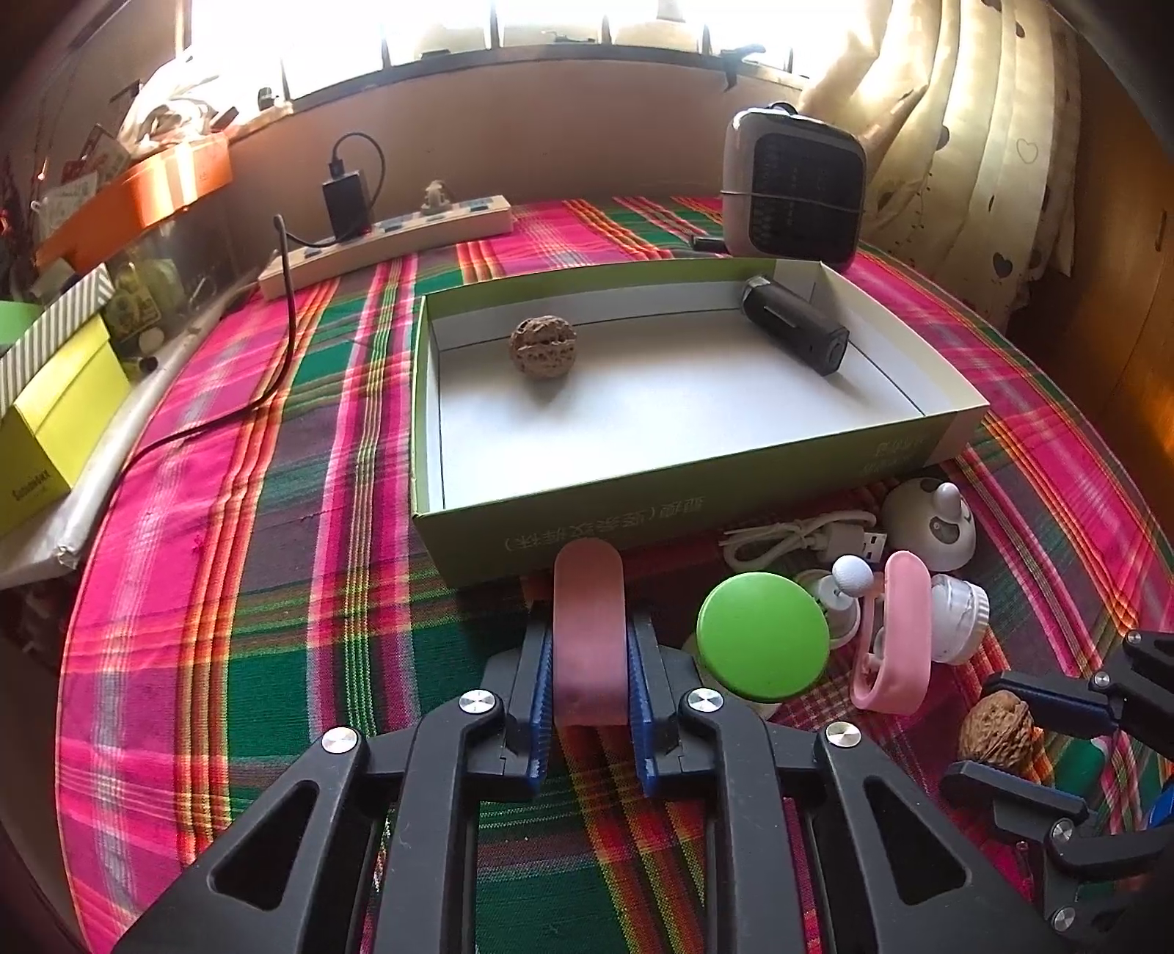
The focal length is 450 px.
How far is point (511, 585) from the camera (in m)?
0.136
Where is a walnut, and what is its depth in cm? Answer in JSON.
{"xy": [540, 343], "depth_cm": 18.4}
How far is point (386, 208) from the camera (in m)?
0.451
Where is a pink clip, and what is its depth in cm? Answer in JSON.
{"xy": [890, 680], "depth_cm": 9.2}
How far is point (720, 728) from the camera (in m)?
0.070
